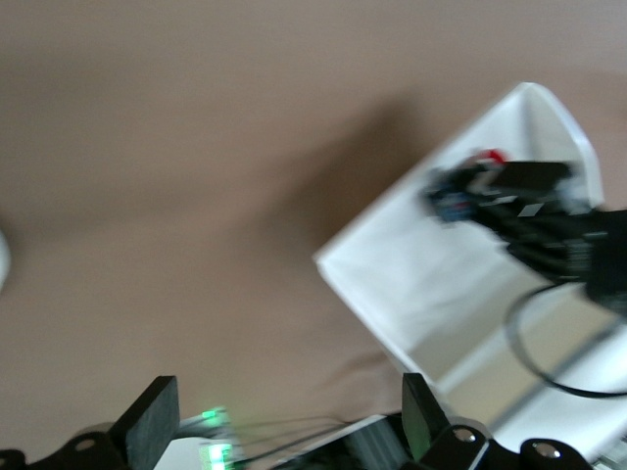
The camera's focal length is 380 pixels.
Can you tell how much farther the camera is from the spot at 579,74 than from the spot @ 493,156? Answer in millimetres. Digits only.
=> 175
How far does the camera sit from the spot at 51,231? Answer in millimetres. Digits only.
=> 392
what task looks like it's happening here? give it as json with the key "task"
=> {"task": "seems to be picking something from or putting something into a white bin, but it's hard to tell which"}
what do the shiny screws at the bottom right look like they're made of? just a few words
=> shiny metal
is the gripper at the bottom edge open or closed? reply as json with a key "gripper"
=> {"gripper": "open"}
Say how far the spot @ 493,156 is from the spot at 51,231. Answer in millimetres. Digits only.
=> 459
